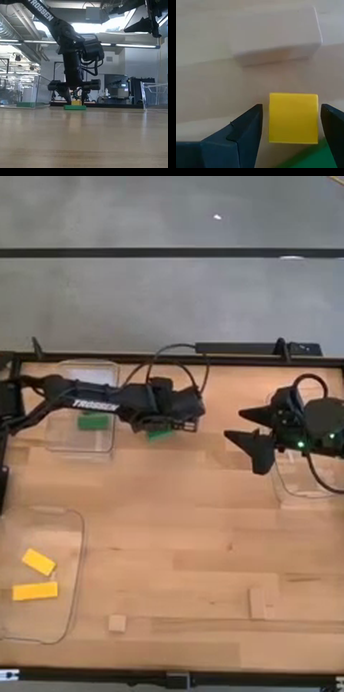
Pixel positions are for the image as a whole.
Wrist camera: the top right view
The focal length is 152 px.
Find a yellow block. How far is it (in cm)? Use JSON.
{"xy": [293, 117], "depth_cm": 9.4}
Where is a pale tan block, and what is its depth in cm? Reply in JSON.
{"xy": [274, 39], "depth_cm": 10.1}
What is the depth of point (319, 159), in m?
0.11
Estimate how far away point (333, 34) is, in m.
0.13
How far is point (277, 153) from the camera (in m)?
0.11
